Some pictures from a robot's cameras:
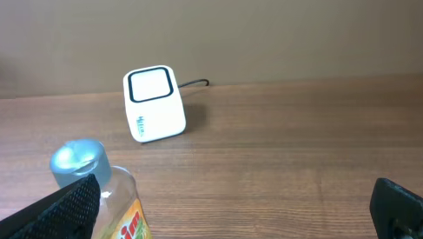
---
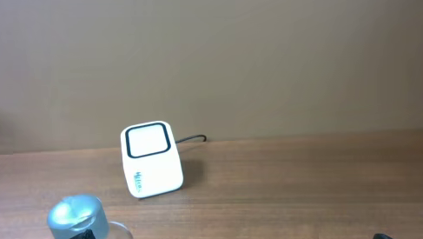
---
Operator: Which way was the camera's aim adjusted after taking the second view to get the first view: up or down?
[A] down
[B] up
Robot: A
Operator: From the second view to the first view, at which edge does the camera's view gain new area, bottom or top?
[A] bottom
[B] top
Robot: A
